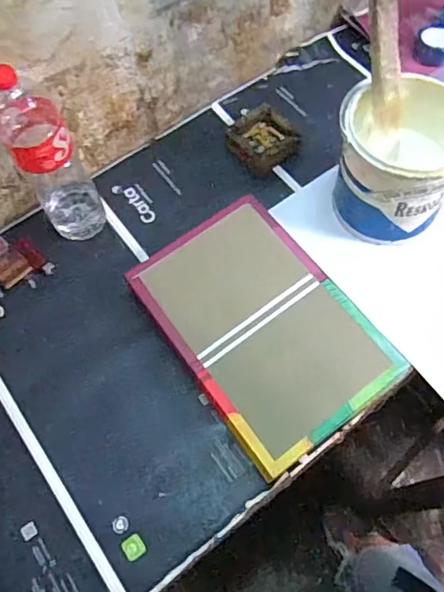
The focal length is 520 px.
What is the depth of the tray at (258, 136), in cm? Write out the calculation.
Endpoints: (240, 115), (284, 162)
True span ≈ 11.5 cm
Apparent span = √((284 − 240)² + (162 − 115)²) = 64 px
Depth = focal length × true span / apparent span = 520 × 11.5 / 64 = 93.4 cm
